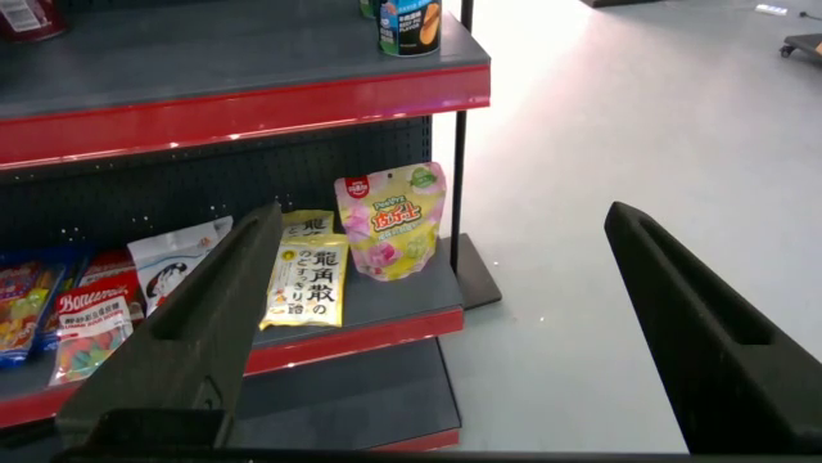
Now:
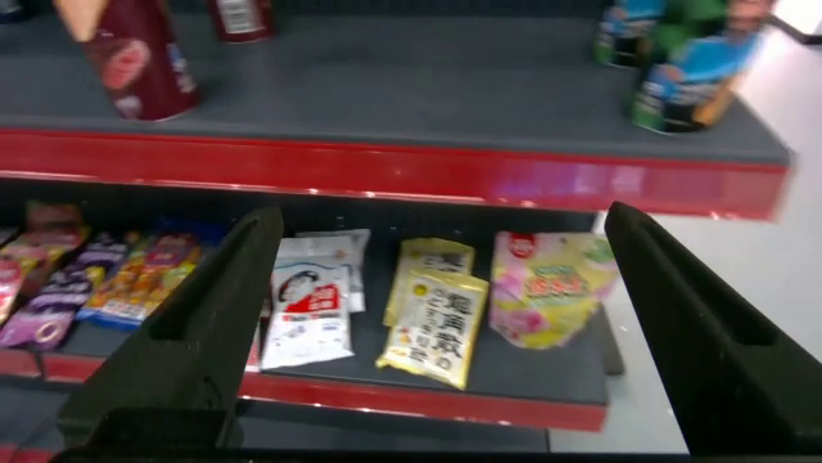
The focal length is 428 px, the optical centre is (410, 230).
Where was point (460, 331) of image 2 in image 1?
[330, 279]
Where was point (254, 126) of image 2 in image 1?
[53, 102]
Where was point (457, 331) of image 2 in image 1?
[327, 280]
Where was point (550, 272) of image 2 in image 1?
[387, 205]
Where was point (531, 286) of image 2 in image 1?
[376, 222]
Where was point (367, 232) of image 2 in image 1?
[230, 218]
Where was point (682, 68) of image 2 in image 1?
[396, 4]
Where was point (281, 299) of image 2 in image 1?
[152, 294]
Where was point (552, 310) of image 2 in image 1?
[399, 238]
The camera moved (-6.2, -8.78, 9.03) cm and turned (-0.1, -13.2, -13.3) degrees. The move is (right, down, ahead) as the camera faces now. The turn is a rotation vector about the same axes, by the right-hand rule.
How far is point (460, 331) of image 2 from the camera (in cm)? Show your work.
Same point in image 1: (330, 279)
Lens distortion: small
With the camera's turn undone = (330, 279) rotated by (0.1, 13.2, 13.3) degrees = (420, 269)
Parallax in y = 269 - 331 = -62 px
Pixels from centre = 269 - 230 = 39 px
Depth = (focal length * move down - pixels from centre * move ahead) / parallax = (428 * (-8.78) - 39 * 9.03) / (-62) = (-3757.84 - 352.17) / (-62) = -4110.01 / (-62) = 66.3 cm
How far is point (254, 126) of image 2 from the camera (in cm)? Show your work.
Same point in image 1: (53, 102)
Lens distortion: small
With the camera's turn undone = (53, 102) rotated by (0.1, 13.2, 13.3) degrees = (226, 61)
Parallax in y = 61 - 126 = -65 px
Pixels from centre = 61 - 230 = -169 px
Depth = (focal length * move down - pixels from centre * move ahead) / parallax = (428 * (-8.78) - (-169) * 9.03) / (-65) = (-3757.84 - (-1526.07)) / (-65) = -2231.77 / (-65) = 34.3 cm
